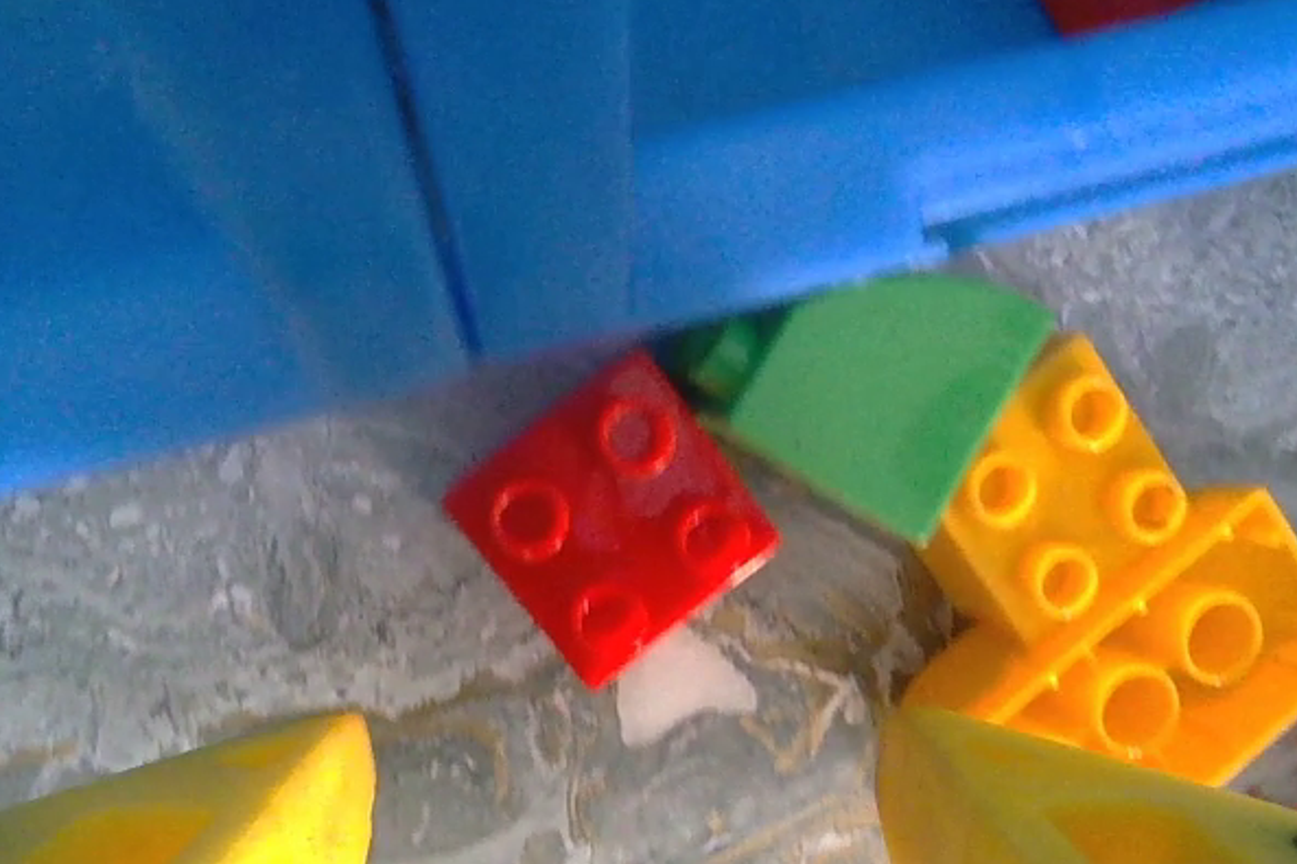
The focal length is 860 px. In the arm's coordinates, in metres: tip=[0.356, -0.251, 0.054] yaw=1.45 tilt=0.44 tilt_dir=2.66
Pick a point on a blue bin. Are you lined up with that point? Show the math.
Blue bin: at (265, 167)
Where the gripper would land: (601, 707)
Error right in the image ≈ -0.025 m
Error up in the image ≈ 0.050 m
Image right, in the arm's axes = (cos(yaw), sin(yaw)) = (cos(1.45), sin(1.45)) = (0.121, 0.993)
Image up, in the arm's axes = (-sin(yaw), cos(yaw)) = (-0.993, 0.121)
Move = error right × image right + error up × image up = -0.025 × (0.121, 0.993) + 0.050 × (-0.993, 0.121) = (-0.053, -0.019) m
Target = tip + move = (0.356, -0.251) + (-0.053, -0.019) = (0.303, -0.270) m
Length of the move = √((-0.053)² + (-0.019)²) = 0.056 m
Lined up (within 0.02 m)? 0.056 ≥ 0.02, so no
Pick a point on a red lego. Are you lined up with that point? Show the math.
Red lego: at (611, 512)
Where the gripper would land: (601, 707)
Error right in the image ≈ 0.001 m
Error up in the image ≈ 0.025 m
Image right, in the arm's axes = (cos(yaw), sin(yaw)) = (cos(1.45), sin(1.45)) = (0.121, 0.993)
Image up, in the arm's axes = (-sin(yaw), cos(yaw)) = (-0.993, 0.121)
Move = error right × image right + error up × image up = 0.001 × (0.121, 0.993) + 0.025 × (-0.993, 0.121) = (-0.025, 0.004) m
Target = tip + move = (0.356, -0.251) + (-0.025, 0.004) = (0.331, -0.247) m
Length of the move = √((-0.025)² + 0.004²) = 0.025 m
Lined up (within 0.02 m)? 0.025 ≥ 0.02, so no
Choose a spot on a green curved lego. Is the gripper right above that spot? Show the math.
Green curved lego: at (878, 386)
Where the gripper would land: (601, 707)
Error right in the image ≈ 0.030 m
Error up in the image ≈ 0.040 m
Image right, in the arm's axes = (cos(yaw), sin(yaw)) = (cos(1.45), sin(1.45)) = (0.121, 0.993)
Image up, in the arm's axes = (-sin(yaw), cos(yaw)) = (-0.993, 0.121)
Move = error right × image right + error up × image up = 0.030 × (0.121, 0.993) + 0.040 × (-0.993, 0.121) = (-0.036, 0.035) m
Target = tip + move = (0.356, -0.251) + (-0.036, 0.035) = (0.320, -0.216) m
Length of the move = √((-0.036)² + 0.035²) = 0.050 m
Lined up (within 0.02 m)? 0.050 ≥ 0.02, so no
